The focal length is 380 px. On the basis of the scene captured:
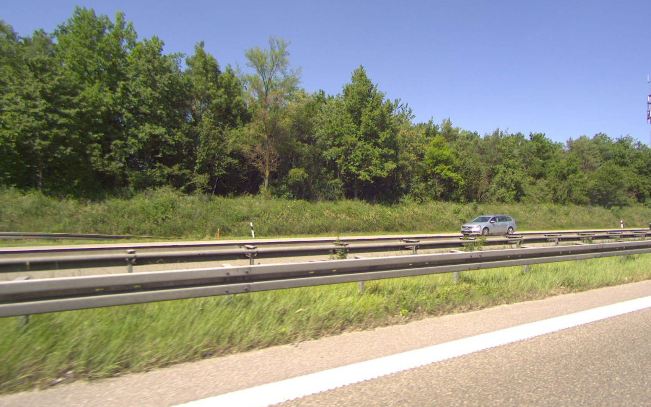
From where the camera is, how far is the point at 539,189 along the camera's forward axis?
54627 mm

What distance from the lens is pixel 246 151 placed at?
35.0 meters

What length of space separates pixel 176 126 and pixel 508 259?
29.2m

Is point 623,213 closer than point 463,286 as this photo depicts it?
No

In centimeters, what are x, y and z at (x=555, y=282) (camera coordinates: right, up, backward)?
(418, -139, -686)

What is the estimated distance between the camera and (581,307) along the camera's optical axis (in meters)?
5.49

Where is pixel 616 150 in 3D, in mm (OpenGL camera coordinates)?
(57088, 9938, -74042)

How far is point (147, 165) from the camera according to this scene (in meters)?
30.2

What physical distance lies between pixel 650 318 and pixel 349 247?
5106 millimetres

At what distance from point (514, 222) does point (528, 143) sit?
113 feet

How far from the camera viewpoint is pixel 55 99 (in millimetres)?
24519

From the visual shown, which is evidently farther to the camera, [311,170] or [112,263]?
[311,170]

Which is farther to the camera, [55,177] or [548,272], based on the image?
[55,177]

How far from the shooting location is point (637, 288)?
22.8 ft

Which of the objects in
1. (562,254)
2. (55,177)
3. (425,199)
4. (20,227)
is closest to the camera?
(562,254)

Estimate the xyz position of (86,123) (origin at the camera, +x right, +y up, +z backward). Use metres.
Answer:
(-16.71, 5.37, -26.30)

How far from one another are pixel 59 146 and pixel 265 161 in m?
19.6

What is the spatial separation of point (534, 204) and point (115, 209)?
49.0 meters

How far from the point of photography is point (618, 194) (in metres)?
63.4

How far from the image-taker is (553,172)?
6530 centimetres

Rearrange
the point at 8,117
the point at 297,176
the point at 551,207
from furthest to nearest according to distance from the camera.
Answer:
the point at 551,207 > the point at 297,176 > the point at 8,117

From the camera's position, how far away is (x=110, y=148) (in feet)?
104

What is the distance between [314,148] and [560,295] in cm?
3182
